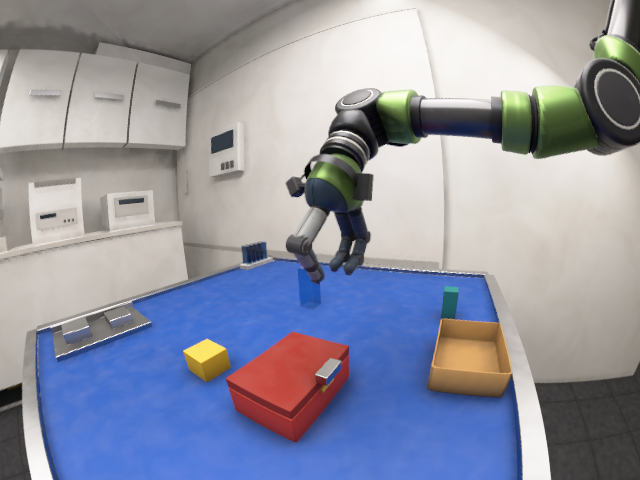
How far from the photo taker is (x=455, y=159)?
46.85 inches

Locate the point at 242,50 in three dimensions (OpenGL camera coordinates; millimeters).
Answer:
(-720, 1759, -1797)

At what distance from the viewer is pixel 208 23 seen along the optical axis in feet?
5.140

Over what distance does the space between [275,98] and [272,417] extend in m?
1.913

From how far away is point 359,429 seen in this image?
0.263m

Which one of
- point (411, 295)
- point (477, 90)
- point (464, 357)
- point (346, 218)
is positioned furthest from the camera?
point (477, 90)

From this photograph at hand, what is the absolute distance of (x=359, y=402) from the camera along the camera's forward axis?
31.6cm

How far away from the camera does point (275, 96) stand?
5.417ft

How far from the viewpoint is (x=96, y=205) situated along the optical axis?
1.747 m

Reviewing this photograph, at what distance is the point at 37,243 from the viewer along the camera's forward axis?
95.3 cm

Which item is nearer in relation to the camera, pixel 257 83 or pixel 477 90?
pixel 477 90

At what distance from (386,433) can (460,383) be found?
134 mm

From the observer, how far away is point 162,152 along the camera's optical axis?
2355 mm

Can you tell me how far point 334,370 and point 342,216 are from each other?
0.203m

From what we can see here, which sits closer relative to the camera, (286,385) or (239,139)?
(286,385)

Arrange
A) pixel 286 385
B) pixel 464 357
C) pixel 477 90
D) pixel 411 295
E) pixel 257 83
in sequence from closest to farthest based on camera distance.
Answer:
1. pixel 286 385
2. pixel 464 357
3. pixel 411 295
4. pixel 477 90
5. pixel 257 83

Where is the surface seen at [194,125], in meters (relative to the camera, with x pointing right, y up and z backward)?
(-1.296, 1.183, -2.191)

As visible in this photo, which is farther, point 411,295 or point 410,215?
point 410,215

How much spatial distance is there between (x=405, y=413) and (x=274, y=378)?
191mm

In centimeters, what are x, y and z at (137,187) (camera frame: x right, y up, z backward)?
(-193.4, 55.6, -214.0)

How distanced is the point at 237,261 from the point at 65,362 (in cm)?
181.4

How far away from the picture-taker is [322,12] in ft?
4.495

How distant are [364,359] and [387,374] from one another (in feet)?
0.200
